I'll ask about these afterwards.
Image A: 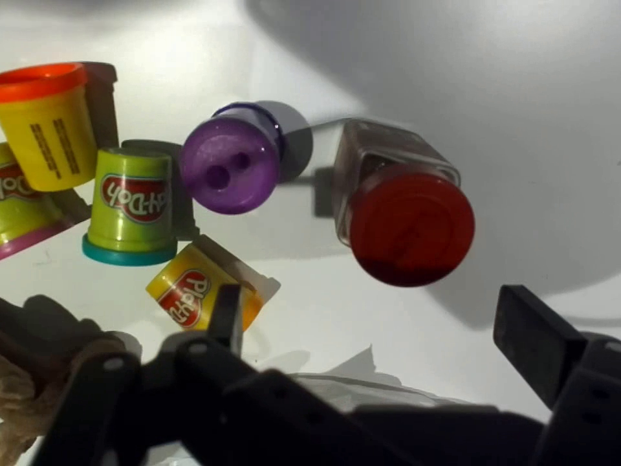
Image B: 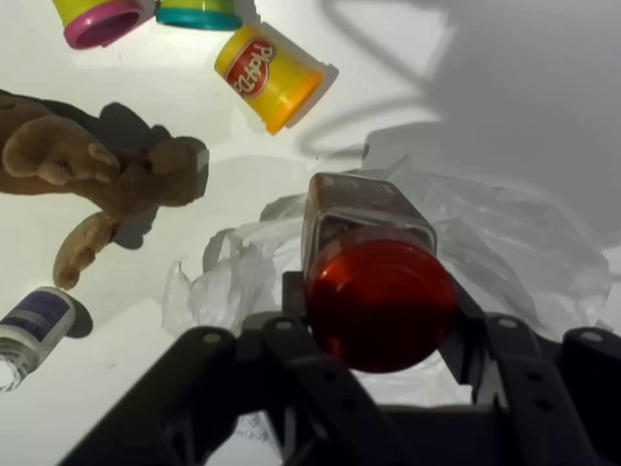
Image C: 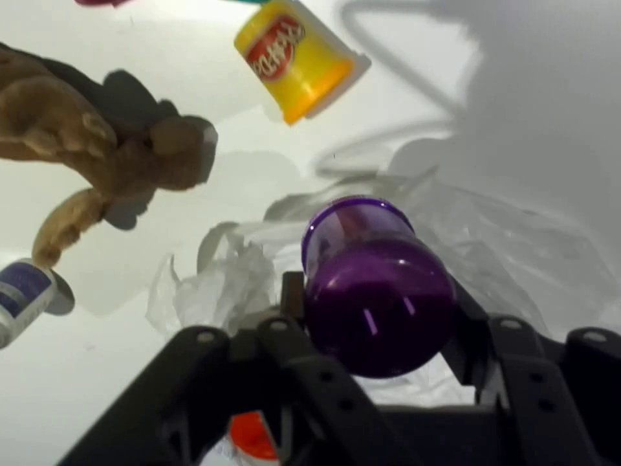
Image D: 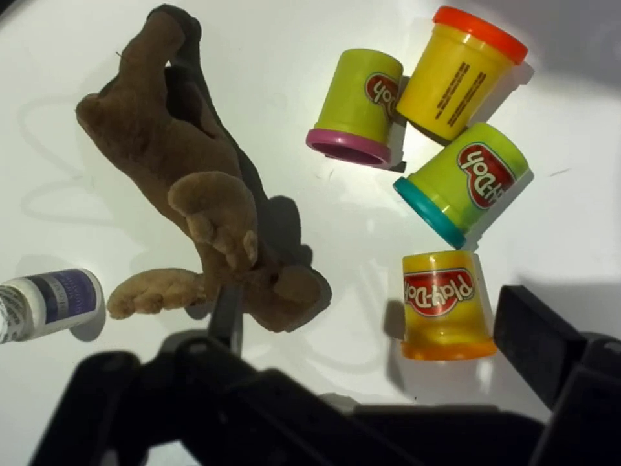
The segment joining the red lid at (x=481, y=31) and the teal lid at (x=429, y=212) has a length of 9.0 centimetres.
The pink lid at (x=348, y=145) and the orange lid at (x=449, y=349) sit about 11.8 centimetres from each other.
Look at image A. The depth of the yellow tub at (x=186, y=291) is 25.7 centimetres.
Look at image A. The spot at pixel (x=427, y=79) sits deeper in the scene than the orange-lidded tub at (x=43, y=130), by 3.5 centimetres.
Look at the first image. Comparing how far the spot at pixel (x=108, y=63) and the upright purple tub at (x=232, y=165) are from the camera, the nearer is the upright purple tub at (x=232, y=165).
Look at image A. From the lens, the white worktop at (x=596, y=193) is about 28.2 centimetres away.
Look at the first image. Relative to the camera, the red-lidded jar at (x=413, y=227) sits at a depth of 16.4 centimetres.
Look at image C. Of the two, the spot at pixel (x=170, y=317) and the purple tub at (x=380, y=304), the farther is the spot at pixel (x=170, y=317).
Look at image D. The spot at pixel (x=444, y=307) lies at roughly 25.1 centimetres from the camera.
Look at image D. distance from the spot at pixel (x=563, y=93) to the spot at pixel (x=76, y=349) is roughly 39.7 centimetres
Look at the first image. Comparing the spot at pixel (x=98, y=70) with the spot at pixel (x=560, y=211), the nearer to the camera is the spot at pixel (x=98, y=70).
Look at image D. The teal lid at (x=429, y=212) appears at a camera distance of 24.5 centimetres.
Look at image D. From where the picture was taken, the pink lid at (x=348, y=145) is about 25.7 centimetres away.
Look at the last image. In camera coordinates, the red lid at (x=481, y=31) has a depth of 23.3 centimetres.
